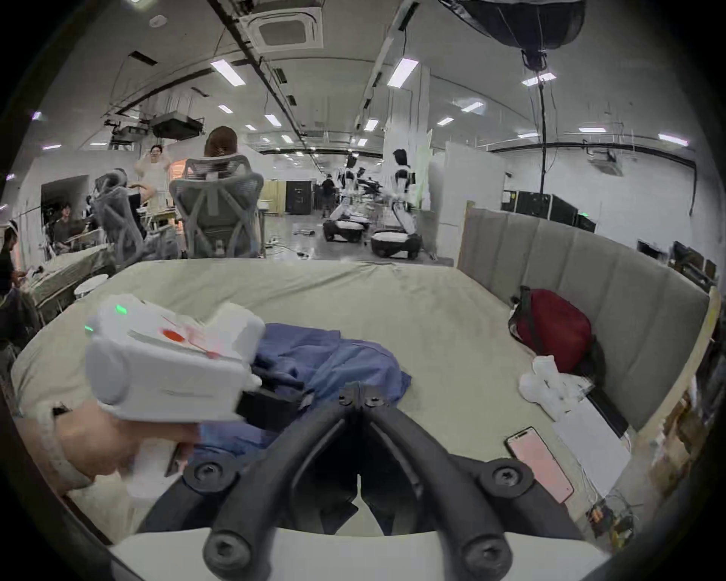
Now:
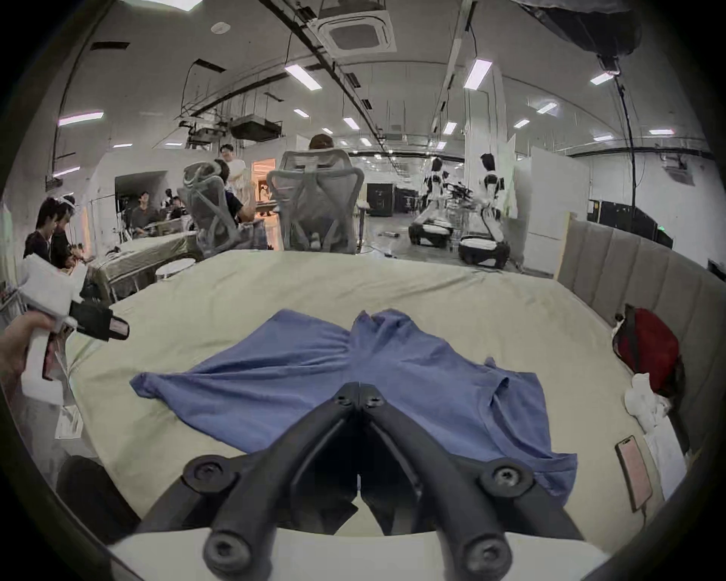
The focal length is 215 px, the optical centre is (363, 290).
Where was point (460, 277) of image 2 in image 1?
[344, 272]
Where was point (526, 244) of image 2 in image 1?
[438, 235]
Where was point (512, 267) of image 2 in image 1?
[426, 257]
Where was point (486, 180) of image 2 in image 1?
[397, 175]
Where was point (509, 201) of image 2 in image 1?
[423, 194]
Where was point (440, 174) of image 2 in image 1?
[355, 170]
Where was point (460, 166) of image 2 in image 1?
[381, 162]
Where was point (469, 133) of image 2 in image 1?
[389, 130]
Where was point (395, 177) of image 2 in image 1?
[317, 174]
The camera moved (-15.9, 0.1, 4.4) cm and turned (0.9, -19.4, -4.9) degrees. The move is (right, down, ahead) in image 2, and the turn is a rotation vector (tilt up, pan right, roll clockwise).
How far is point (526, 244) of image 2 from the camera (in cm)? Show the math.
In image 1: (438, 235)
Lens distortion: too large to triangulate
Depth by eye ≈ 236.3 cm
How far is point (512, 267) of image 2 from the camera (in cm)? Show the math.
In image 1: (426, 257)
Lens distortion: too large to triangulate
Depth by eye ≈ 261.0 cm
